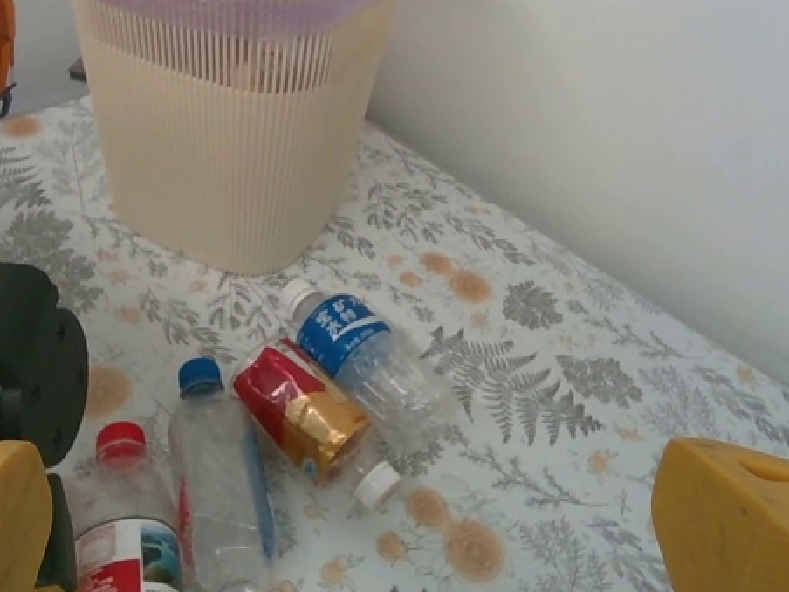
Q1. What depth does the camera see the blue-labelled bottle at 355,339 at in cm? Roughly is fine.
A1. Roughly 51 cm.

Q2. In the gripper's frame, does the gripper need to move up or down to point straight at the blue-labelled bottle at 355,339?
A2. Down.

